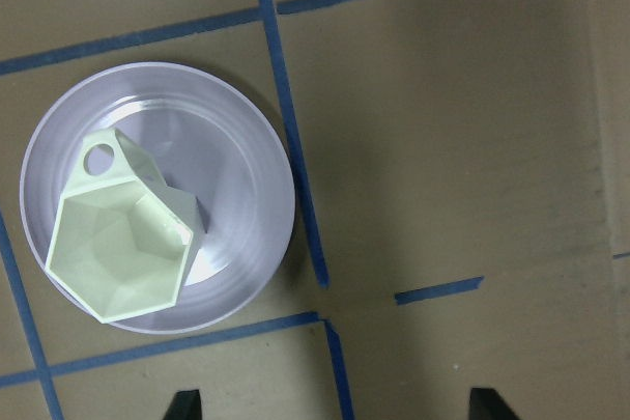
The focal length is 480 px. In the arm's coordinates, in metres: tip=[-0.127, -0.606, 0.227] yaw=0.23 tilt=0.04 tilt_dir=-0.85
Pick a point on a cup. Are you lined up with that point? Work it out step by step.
Cup: pixel (123, 241)
Spot straight below the gripper: (310, 256)
Error right in the image: about -0.143 m
Error up in the image: about 0.018 m
Image right, in the arm's axes = (cos(yaw), sin(yaw)) = (cos(0.23), sin(0.23)) = (0.974, 0.228)
Image up, in the arm's axes = (-sin(yaw), cos(yaw)) = (-0.228, 0.974)
Move = error right * image right + error up * image up = -0.143 * (0.974, 0.228) + 0.018 * (-0.228, 0.974) = (-0.143, -0.015) m
Goal = tip + move = (-0.127, -0.606) + (-0.143, -0.015) = (-0.270, -0.621) m
Distance to move = sqrt((-0.143)^2 + (-0.015)^2) = 0.144 m
Lined up (within 0.02 m)? 0.144 >= 0.02, so no
